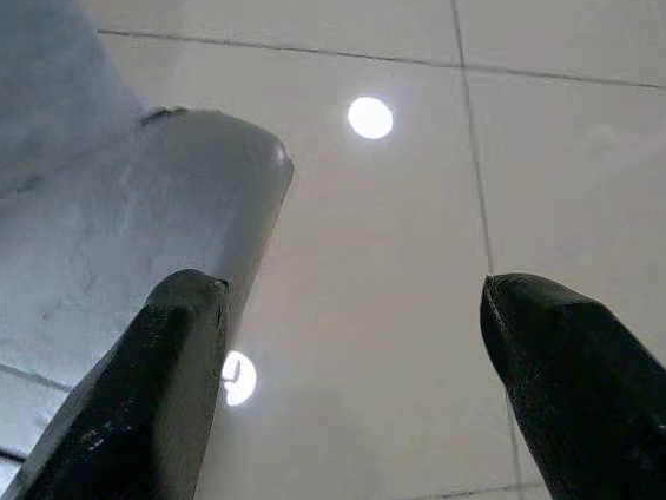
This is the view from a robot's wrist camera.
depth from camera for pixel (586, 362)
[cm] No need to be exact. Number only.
7
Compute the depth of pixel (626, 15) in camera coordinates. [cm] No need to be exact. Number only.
85
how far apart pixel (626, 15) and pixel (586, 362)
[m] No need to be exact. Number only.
1.00
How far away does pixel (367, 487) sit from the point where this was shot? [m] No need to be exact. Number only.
0.52
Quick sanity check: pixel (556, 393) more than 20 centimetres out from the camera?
nope
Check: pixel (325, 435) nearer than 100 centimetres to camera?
yep
